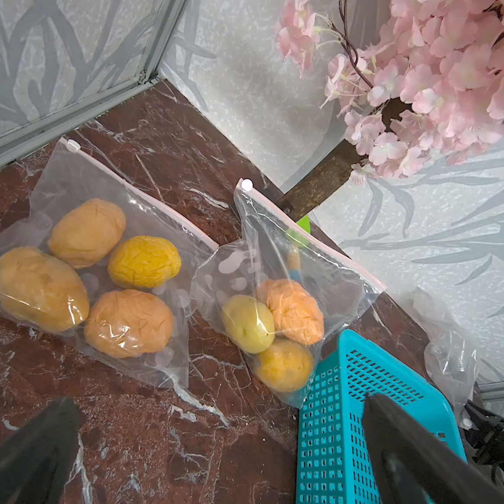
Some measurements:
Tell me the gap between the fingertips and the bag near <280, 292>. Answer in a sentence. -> The distance from the fingertips to the bag near <280, 292> is 0.286 meters.
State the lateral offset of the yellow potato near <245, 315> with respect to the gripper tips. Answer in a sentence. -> To be in line with the yellow potato near <245, 315>, the fingertips should slide 0.032 meters right.
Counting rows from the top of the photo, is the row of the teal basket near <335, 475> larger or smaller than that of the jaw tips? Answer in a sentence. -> The row number is larger for the teal basket near <335, 475>.
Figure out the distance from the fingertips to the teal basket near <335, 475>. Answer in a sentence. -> The teal basket lies roughly 0.303 meters from the fingertips.
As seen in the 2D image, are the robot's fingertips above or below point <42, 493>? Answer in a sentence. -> In the 2D image, the robot's fingertips are above point <42, 493>.
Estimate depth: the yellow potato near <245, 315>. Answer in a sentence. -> Looking through the camera, the yellow potato near <245, 315> is about 0.351 meters away.
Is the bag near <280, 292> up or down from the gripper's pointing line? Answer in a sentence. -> For pointing at the bag near <280, 292>, the required vertical shift in the tool frame is down.
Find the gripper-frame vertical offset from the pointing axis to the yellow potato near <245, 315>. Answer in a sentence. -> The up/down offset of the yellow potato near <245, 315> from the tool axis, in the gripper's own frame, is 0.140 meters down.
